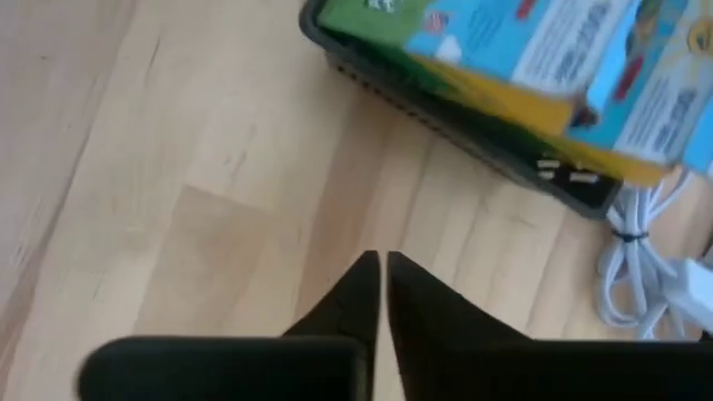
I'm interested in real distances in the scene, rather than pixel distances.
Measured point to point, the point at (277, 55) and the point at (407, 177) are 0.092 m apart.
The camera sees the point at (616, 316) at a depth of 0.214 m.
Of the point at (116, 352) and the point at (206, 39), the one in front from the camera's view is the point at (116, 352).
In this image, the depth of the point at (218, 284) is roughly 0.181 m.
